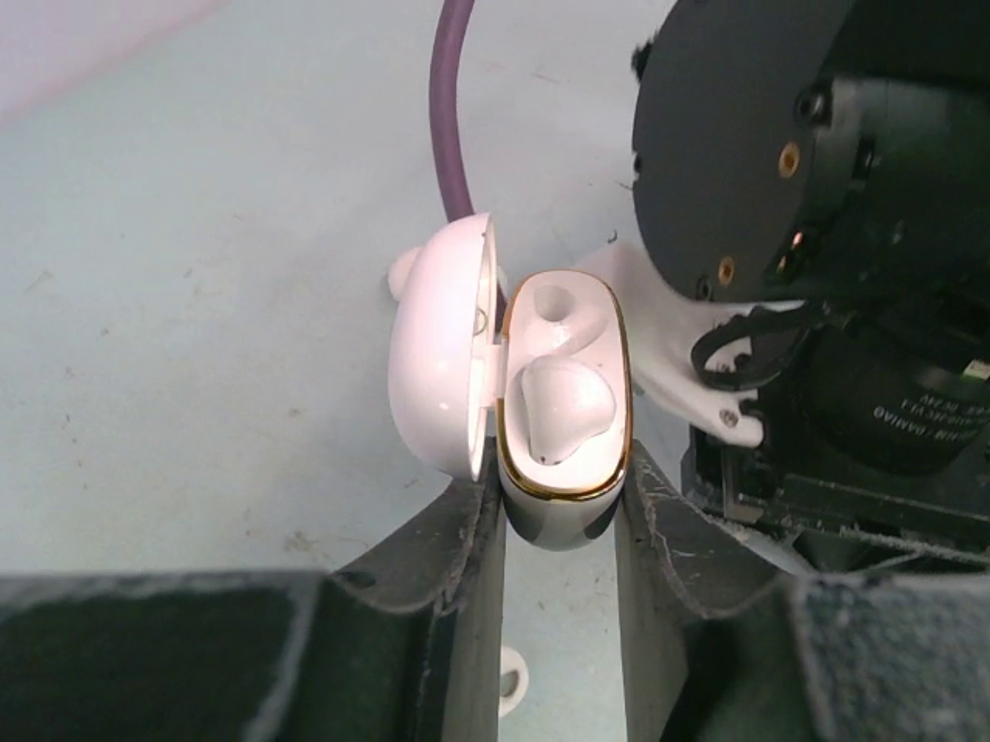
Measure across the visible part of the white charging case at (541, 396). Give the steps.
Real span ~ 4.3 cm
Opposite edges: (398, 314), (628, 447)
Span in the image = sqrt((628 - 398)**2 + (447 - 314)**2) = 266 px
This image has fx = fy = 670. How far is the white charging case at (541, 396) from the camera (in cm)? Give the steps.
Depth = focal length * real span / span in the image = 670 * 4.3 / 266 = 10.8 cm
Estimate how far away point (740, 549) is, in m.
0.085
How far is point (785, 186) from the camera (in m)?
0.103
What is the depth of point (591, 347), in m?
0.118
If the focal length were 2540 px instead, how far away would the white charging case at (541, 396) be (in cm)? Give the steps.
Depth = focal length * real span / span in the image = 2540 * 4.3 / 266 = 41.1 cm
